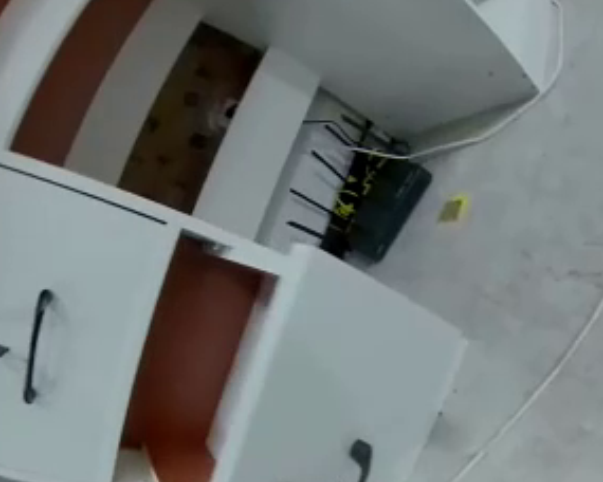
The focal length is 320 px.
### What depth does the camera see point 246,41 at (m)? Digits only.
0.753

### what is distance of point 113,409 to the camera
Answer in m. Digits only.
0.260

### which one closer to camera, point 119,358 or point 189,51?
point 119,358

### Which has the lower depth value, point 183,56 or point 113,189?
point 113,189

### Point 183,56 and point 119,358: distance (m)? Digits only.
0.779

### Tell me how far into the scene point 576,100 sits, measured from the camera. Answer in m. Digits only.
0.479

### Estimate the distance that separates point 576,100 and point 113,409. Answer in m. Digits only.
0.839

